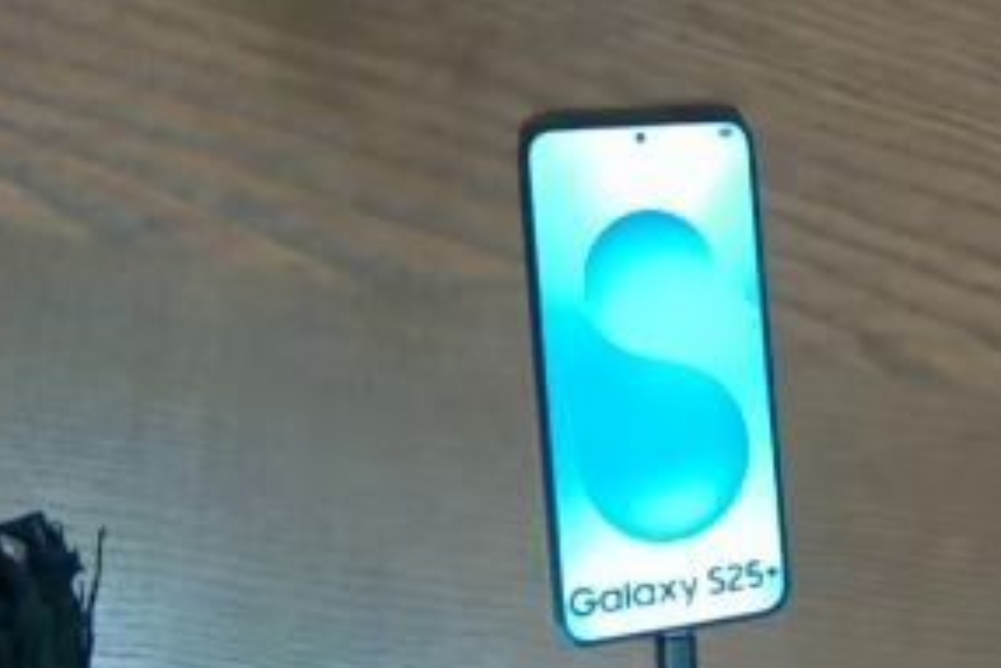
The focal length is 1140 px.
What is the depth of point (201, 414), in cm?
32.4
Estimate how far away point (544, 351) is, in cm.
34.5
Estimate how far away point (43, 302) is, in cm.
31.4
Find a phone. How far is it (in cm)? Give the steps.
Location: (638, 176)
Edge pixels: (633, 110), (673, 626)
Span in pixels = √((673 - 633)² + (626 - 110)²) = 518 px
Actual span ≈ 16.2 cm
Distance = focal length × actual span / span in pixels = 1140 × 16.2 / 518 = 35.7 cm
